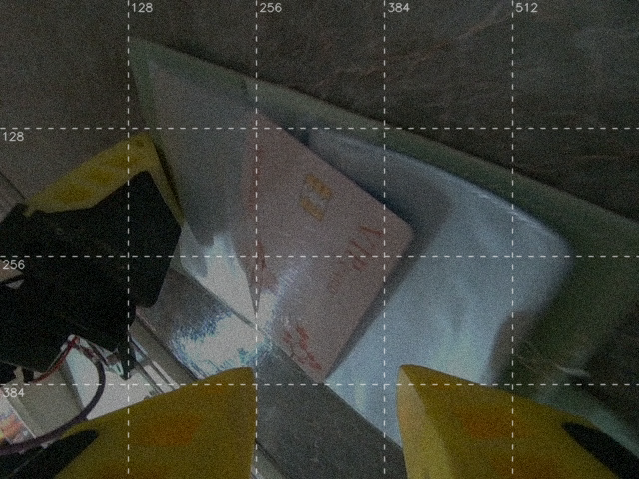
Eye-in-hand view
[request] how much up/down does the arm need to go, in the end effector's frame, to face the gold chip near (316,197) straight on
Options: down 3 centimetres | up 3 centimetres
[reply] up 3 centimetres
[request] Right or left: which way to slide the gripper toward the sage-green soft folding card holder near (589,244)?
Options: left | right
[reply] right
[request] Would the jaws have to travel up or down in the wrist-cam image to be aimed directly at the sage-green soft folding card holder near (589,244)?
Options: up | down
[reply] up
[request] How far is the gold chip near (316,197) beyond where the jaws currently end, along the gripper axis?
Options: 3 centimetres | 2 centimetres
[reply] 3 centimetres
